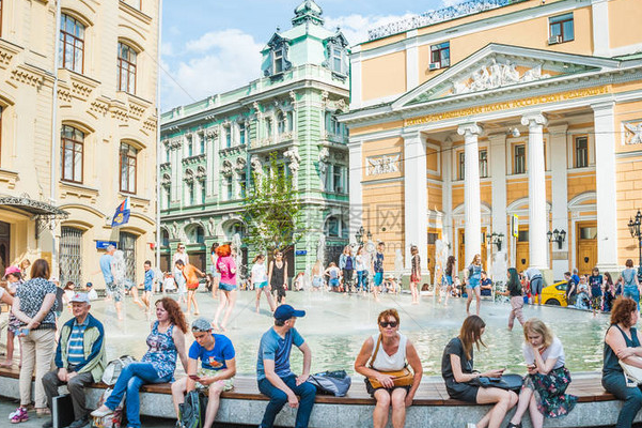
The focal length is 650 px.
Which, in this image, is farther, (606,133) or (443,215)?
(443,215)

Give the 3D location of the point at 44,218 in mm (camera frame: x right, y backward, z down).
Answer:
(-9911, -23435, 176)

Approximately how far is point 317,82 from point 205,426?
42.1m

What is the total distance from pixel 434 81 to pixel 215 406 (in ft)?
112

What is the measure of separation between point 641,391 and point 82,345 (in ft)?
20.2

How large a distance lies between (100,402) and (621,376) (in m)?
5.73

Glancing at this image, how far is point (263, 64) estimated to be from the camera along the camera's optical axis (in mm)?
56196

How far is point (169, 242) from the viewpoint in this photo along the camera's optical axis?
191ft

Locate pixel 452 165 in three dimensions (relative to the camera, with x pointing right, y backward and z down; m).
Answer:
(8.59, -42.74, -3.17)

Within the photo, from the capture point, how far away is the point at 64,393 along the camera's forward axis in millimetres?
7845

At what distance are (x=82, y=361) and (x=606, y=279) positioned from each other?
902 inches

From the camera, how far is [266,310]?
19426 mm

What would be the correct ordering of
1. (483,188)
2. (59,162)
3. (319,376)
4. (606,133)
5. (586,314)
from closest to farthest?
(319,376) → (586,314) → (59,162) → (606,133) → (483,188)

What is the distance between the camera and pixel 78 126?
2569 centimetres

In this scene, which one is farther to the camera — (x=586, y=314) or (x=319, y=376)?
(x=586, y=314)

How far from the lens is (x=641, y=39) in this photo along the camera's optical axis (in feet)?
108

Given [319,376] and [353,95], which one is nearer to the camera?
[319,376]

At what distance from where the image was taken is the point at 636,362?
6550 mm

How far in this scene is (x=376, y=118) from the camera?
137ft

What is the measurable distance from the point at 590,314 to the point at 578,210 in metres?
18.6

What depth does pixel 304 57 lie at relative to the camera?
5201 centimetres

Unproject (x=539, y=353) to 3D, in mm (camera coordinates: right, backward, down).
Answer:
(2230, -6606, 1420)

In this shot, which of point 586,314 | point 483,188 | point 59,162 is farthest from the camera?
point 483,188
